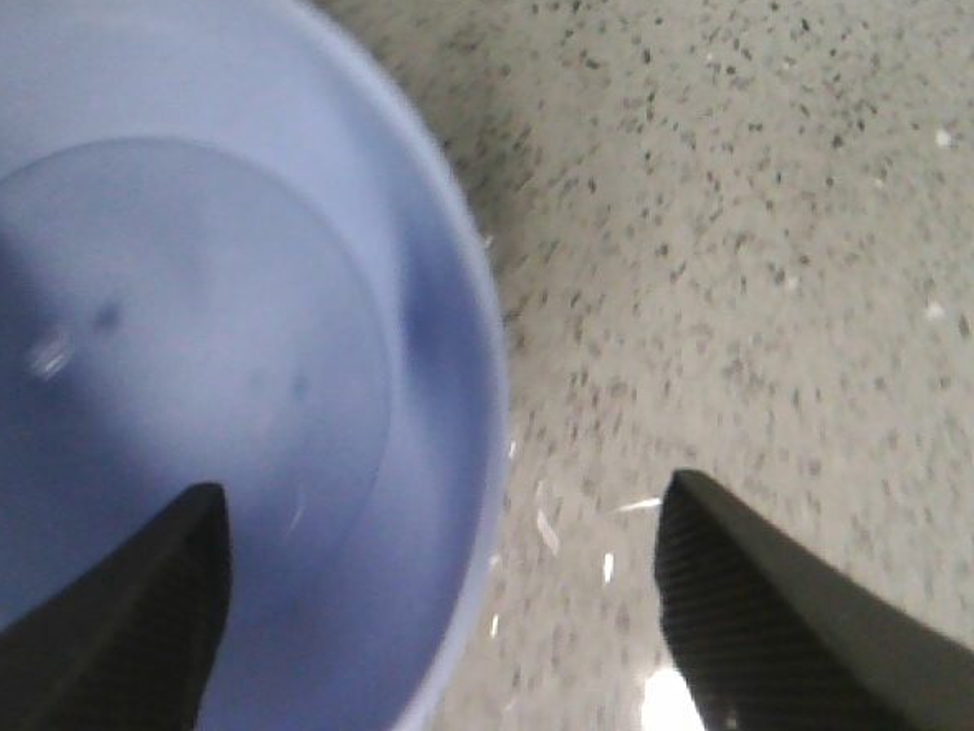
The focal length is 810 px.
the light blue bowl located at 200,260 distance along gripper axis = 2.8 inches
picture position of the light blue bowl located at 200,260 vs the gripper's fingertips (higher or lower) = higher
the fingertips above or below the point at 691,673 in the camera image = above
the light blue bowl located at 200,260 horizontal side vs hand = left
